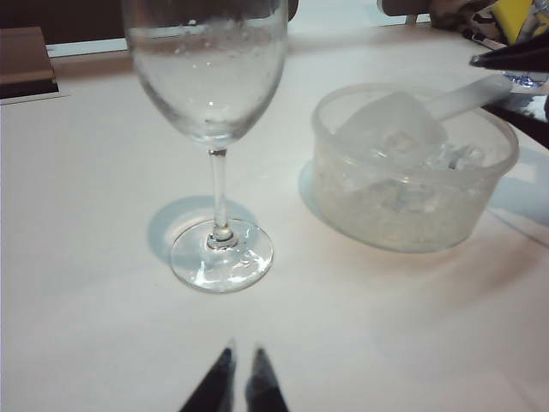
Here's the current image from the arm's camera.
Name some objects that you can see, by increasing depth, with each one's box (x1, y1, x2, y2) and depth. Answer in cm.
- clear wine glass: [123, 0, 287, 293]; 17.9 cm
- clear plastic container: [313, 84, 518, 252]; 26.6 cm
- ice cube: [369, 179, 439, 214]; 26.7 cm
- ice cube: [449, 144, 486, 171]; 31.8 cm
- white plastic scoop: [337, 75, 512, 167]; 34.7 cm

